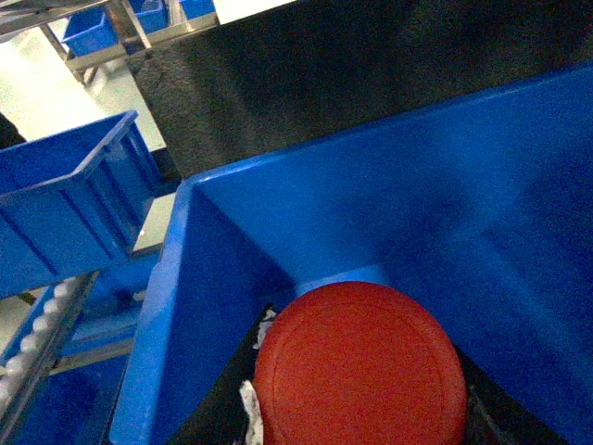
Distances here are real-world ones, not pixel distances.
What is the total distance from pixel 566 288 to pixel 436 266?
12.1cm

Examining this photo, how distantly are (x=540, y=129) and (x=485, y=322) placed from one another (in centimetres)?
19.2

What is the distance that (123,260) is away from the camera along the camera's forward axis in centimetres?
62.9

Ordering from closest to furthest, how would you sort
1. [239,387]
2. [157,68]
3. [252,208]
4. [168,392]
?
1. [239,387]
2. [168,392]
3. [157,68]
4. [252,208]

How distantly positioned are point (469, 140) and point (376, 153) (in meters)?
0.090

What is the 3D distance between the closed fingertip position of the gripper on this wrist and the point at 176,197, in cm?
26.4

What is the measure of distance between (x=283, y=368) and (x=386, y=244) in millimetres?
363

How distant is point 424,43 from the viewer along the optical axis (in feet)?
1.029

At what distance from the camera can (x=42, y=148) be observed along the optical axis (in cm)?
75.2

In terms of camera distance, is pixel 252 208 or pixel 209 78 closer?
pixel 209 78

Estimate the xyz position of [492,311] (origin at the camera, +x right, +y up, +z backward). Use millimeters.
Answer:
(181, -75, -360)

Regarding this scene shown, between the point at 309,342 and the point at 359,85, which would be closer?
the point at 309,342

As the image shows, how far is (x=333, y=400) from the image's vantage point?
66mm

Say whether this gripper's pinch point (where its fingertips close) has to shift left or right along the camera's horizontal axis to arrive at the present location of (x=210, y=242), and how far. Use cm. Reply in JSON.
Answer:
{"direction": "left", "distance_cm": 9.0}

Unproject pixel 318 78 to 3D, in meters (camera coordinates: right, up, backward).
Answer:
(0.012, 0.133, -0.318)

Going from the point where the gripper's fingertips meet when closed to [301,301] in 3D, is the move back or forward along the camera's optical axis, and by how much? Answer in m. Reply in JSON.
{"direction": "back", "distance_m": 0.025}

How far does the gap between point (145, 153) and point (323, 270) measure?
0.571 metres

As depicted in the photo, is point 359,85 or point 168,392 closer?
point 168,392

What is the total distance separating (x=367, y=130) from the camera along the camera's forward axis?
1.091 ft

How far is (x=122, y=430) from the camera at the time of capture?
0.585ft

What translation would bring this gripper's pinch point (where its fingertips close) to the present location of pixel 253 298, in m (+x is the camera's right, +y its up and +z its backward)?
(-0.063, -0.046, -0.303)

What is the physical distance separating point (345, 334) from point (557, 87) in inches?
14.68

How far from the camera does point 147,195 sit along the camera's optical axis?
0.771 metres

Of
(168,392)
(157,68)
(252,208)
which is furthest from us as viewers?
(252,208)

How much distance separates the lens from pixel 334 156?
341mm

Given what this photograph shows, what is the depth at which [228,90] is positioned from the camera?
315mm

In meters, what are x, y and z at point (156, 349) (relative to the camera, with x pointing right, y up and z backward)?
(-0.082, -0.064, -0.208)
